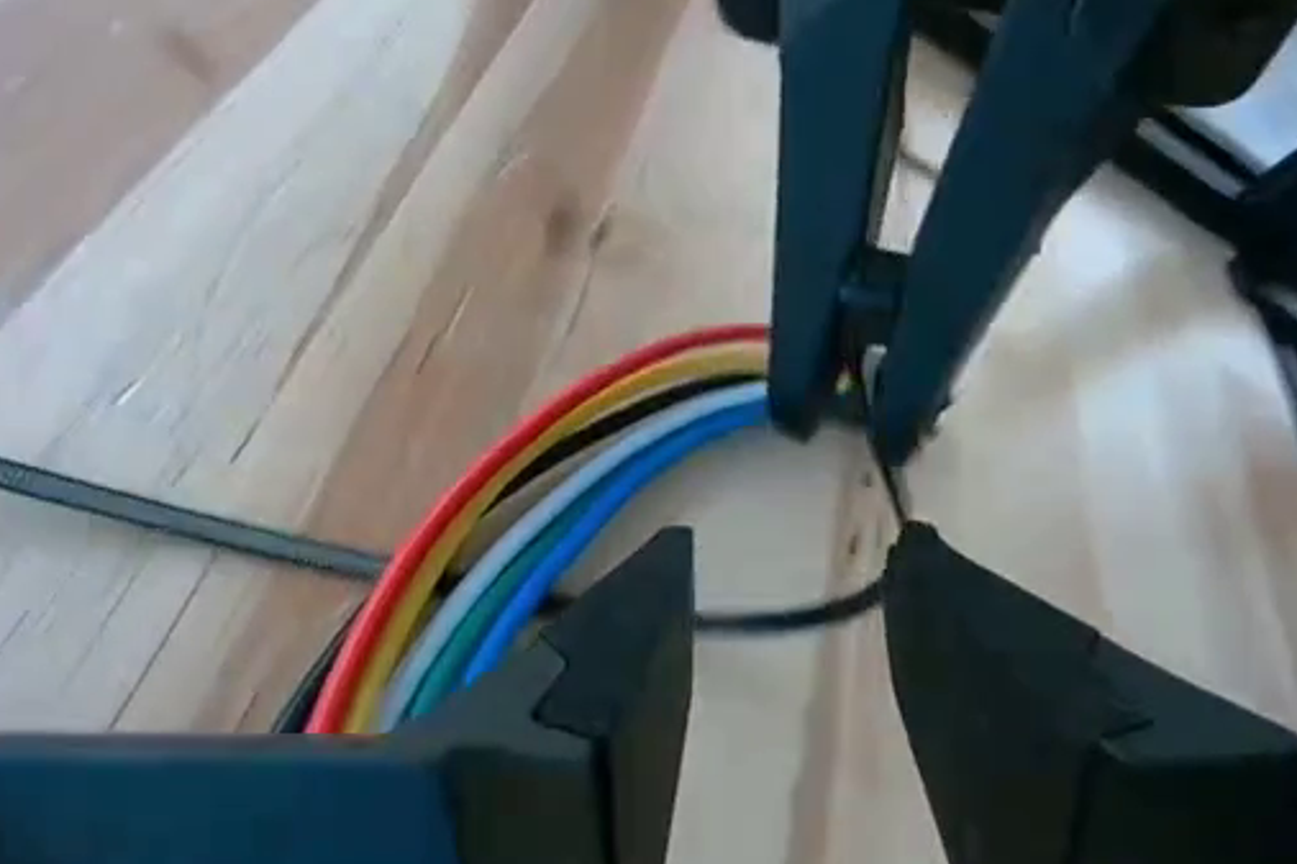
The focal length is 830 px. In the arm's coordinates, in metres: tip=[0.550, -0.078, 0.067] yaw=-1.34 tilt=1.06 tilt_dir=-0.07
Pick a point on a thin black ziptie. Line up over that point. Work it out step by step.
Thin black ziptie: pixel (114, 498)
Spot straight below the gripper: (598, 708)
Offset right in the image ≈ -0.088 m
Offset up in the image ≈ 0.021 m
Image right, in the arm's axes = (cos(yaw), sin(yaw)) = (cos(-1.34), sin(-1.34)) = (0.229, -0.973)
Image up, in the arm's axes = (-sin(yaw), cos(yaw)) = (0.973, 0.229)
Move = offset right × image right + offset up × image up = -0.088 × (0.229, -0.973) + 0.021 × (0.973, 0.229) = (0.000, 0.090) m
New position = tip + move = (0.550, -0.078) + (0.000, 0.090) = (0.550, 0.012) m
Length of the move = √(0.000² + 0.090²) = 0.090 m
Lined up before moving (within 0.02 m)? 0.090 ≥ 0.02, so no
